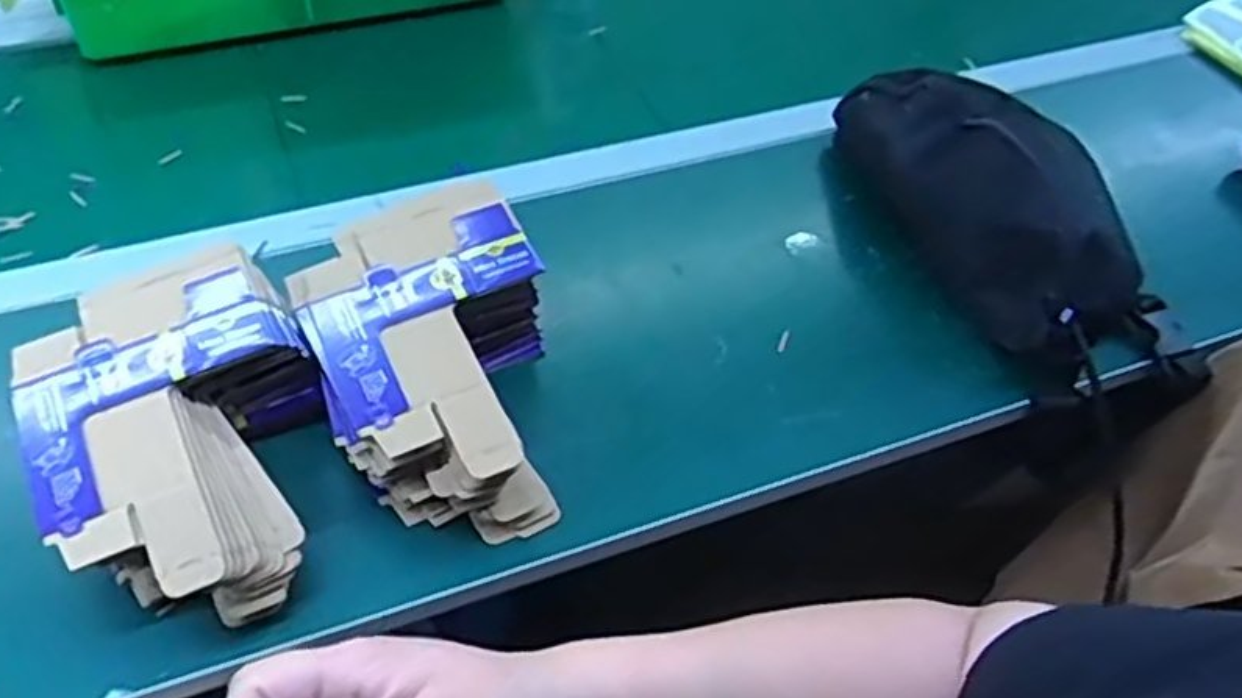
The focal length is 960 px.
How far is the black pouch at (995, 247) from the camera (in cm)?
66.1
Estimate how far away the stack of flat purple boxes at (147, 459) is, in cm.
52.2
